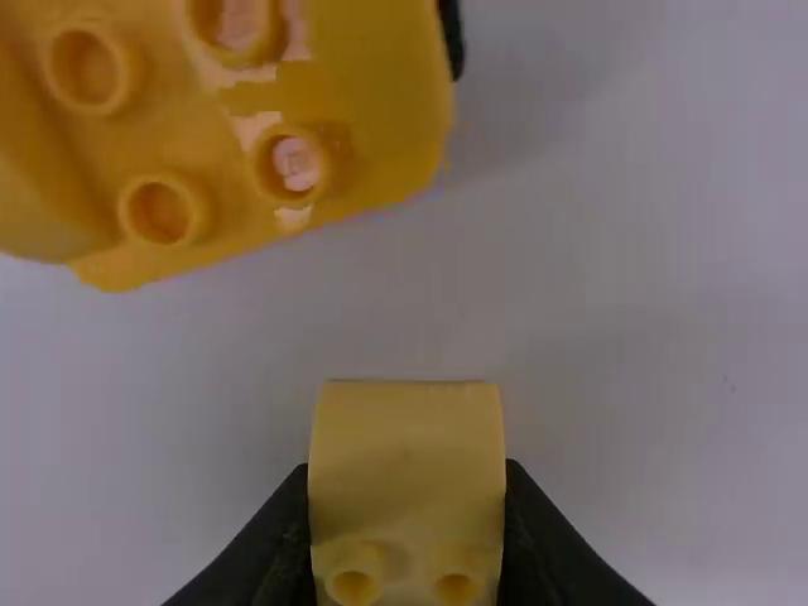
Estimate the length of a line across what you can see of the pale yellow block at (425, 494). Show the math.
Real span: about 3.1 cm
Edges: (309, 494), (504, 494)
Apparent span = 504 - 309 = 195 px
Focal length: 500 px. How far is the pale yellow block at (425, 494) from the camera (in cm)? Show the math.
Depth = focal length * real span / apparent span = 500 * 3.1 / 195 = 7.9 cm
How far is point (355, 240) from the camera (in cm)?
8.1
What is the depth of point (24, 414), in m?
0.094
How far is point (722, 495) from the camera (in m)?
0.100
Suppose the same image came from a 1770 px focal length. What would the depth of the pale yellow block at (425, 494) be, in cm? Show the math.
Depth = focal length * real span / apparent span = 1770 * 3.1 / 195 = 28.1 cm
